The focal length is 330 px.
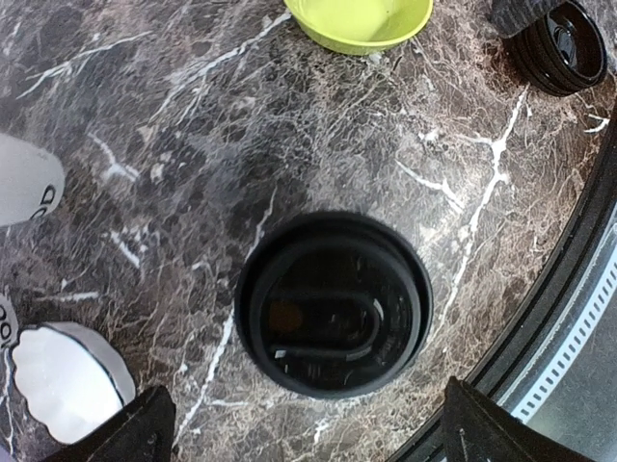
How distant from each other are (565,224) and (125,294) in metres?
0.42

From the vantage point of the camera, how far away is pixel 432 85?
0.804 feet

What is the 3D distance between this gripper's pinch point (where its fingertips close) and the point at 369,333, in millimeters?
45

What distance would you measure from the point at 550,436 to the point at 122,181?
54.8 cm

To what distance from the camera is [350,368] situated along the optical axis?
5.06 inches

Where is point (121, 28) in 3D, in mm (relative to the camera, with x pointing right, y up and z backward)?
(-166, 191, -237)

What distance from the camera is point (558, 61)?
0.18m

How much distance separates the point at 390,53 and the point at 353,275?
211mm

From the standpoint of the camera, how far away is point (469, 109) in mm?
247

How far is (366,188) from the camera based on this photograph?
0.25 meters

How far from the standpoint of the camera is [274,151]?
0.815 ft

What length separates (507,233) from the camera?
10.04 inches

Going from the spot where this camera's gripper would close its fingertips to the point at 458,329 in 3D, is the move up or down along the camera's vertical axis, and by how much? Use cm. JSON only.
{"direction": "down", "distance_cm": 3.2}

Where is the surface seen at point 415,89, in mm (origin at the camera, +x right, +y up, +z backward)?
(95, 119, -245)

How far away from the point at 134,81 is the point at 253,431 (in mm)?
332

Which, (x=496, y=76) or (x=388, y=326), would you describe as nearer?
(x=388, y=326)

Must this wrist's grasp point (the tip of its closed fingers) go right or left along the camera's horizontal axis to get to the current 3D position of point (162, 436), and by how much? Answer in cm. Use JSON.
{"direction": "left", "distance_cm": 4.5}

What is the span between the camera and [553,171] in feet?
0.82

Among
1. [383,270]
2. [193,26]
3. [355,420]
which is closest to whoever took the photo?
[383,270]

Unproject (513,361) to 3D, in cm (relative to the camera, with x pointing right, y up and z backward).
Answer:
(21.2, -12.8, -26.5)

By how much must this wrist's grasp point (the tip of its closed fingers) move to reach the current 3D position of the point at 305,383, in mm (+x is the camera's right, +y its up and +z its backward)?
(0, -10, -38)

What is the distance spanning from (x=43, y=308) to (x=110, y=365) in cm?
11.1

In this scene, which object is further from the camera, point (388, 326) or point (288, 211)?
point (288, 211)

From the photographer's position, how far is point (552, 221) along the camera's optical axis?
255 millimetres

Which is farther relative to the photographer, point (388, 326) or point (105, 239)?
point (105, 239)

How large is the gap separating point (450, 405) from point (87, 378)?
315mm

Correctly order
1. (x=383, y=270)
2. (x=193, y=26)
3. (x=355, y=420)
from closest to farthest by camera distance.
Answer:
(x=383, y=270) < (x=193, y=26) < (x=355, y=420)
